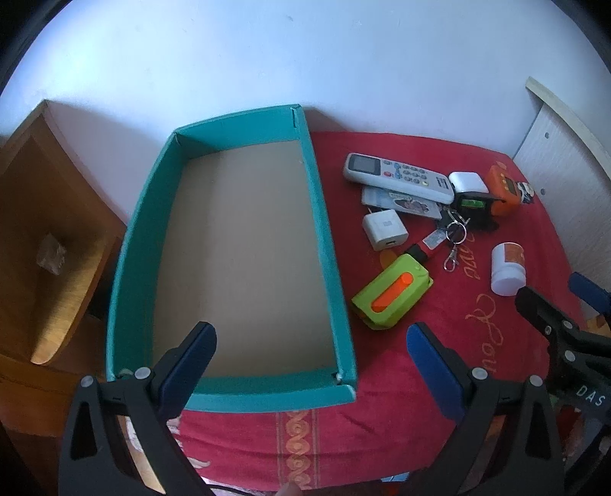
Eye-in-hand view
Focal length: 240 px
Question: The surface at (424, 255) or the surface at (263, 109): which one is farther away from the camera?
Answer: the surface at (263, 109)

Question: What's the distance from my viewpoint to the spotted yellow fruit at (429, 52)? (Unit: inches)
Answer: no spotted yellow fruit in this image

Question: From where this photo was taken, how far away is the white charger? (Unit: inches)
Answer: 7.9 in

Question: Locate a white remote and estimate the distance from the camera (inches).
Answer: (399, 176), 9.1 in

Question: Where in the image do you see the empty teal box, and how far from the camera (in inches)?
Answer: (325, 237), 6.4 in

Question: Can you tell how far the red cloth at (458, 343) is from the camera? (Unit: inches)
Answer: 6.2 in

